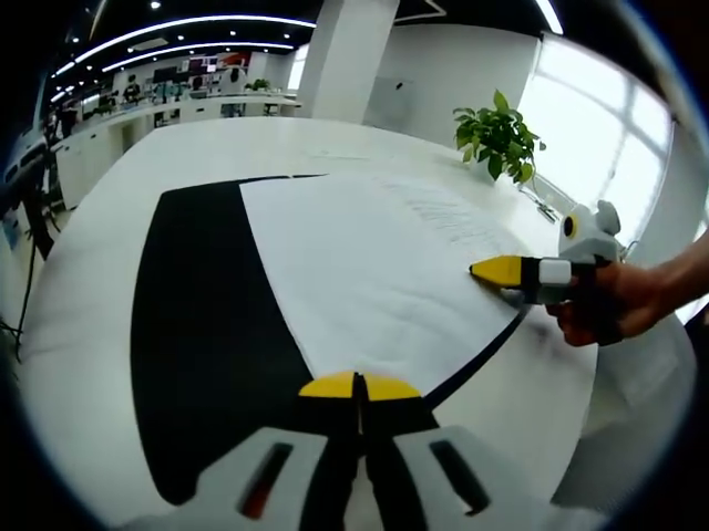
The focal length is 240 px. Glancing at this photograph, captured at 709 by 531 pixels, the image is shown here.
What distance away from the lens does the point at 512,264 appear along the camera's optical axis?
17.7 cm

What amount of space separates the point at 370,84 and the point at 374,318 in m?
3.21

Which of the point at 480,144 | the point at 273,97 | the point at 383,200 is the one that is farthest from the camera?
the point at 273,97

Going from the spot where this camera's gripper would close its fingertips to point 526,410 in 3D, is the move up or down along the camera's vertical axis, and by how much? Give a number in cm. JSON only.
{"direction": "down", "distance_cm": 5.6}

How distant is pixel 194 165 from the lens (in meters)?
0.29

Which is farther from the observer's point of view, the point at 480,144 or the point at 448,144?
the point at 448,144

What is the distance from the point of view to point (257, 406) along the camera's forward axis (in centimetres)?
9.6

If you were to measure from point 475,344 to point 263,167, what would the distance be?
362mm

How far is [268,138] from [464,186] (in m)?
0.52

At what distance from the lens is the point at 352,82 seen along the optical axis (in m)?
2.20

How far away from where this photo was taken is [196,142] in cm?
39.6

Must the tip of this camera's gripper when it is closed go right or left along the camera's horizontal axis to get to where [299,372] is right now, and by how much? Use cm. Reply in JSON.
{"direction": "left", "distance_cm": 3.6}

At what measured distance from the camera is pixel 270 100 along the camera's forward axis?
6.080 feet

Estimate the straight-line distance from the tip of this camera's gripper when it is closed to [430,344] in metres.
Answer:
0.06

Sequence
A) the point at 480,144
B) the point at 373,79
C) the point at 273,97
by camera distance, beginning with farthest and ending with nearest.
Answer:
the point at 373,79
the point at 273,97
the point at 480,144

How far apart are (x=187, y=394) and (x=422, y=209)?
323mm

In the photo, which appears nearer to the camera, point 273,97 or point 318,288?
point 318,288

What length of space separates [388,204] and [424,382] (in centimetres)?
22.5

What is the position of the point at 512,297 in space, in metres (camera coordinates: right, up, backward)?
(0.165, -0.034, -0.208)

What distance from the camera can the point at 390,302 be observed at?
0.17 meters

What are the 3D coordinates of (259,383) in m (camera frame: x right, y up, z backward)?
(-0.053, -0.064, -0.106)

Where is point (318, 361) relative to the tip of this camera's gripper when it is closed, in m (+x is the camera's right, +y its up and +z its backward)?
(-0.026, 0.004, -0.009)

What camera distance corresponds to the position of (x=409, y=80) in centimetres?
242.7

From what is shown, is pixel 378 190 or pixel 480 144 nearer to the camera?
pixel 378 190

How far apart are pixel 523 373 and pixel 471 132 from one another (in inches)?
34.96

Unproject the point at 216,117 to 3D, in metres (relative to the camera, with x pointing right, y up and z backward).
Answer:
(-1.259, 1.321, -1.489)

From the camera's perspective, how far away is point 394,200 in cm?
30.6
